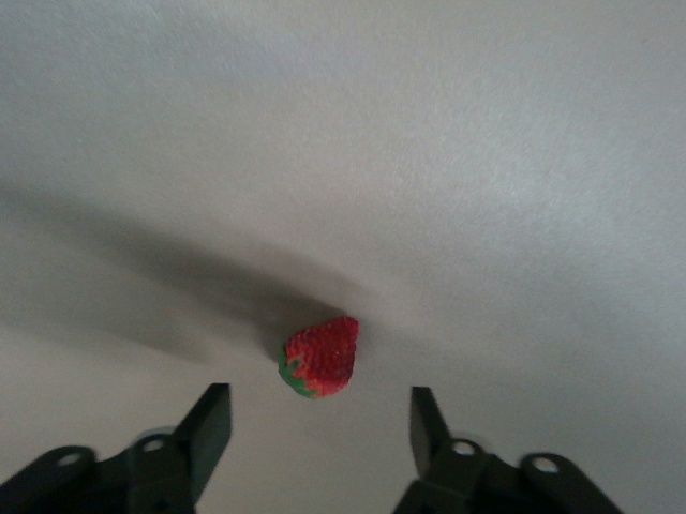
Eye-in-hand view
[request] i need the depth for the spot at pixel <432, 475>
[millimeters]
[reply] Approximately 96 mm.
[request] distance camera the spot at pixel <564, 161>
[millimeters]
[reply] 173 mm from the camera.
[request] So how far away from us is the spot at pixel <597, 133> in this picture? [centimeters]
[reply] The spot at pixel <597, 133> sits about 17.0 cm away.
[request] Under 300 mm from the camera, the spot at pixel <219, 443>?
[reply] yes
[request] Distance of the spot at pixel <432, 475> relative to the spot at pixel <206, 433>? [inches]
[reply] My estimate is 2.8 in.
